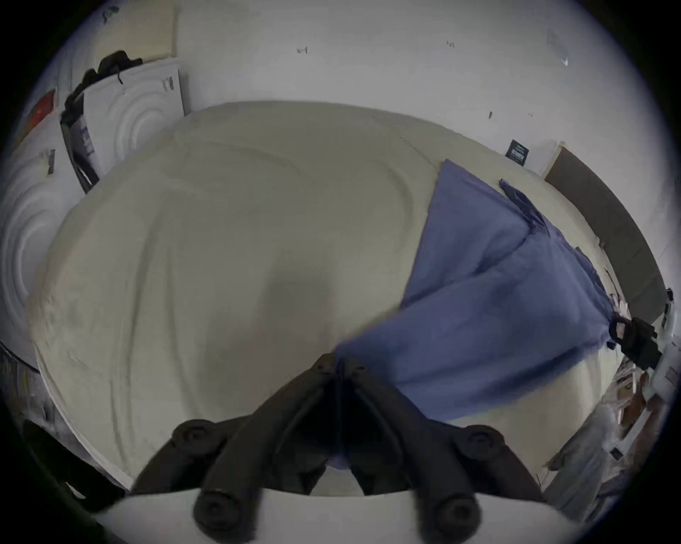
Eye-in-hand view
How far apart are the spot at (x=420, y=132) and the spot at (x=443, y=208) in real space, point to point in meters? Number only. 0.433
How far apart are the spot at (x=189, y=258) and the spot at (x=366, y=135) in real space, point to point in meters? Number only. 0.379
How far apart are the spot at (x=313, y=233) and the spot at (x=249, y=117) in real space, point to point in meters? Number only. 0.455
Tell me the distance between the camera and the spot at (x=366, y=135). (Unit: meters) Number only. 0.343
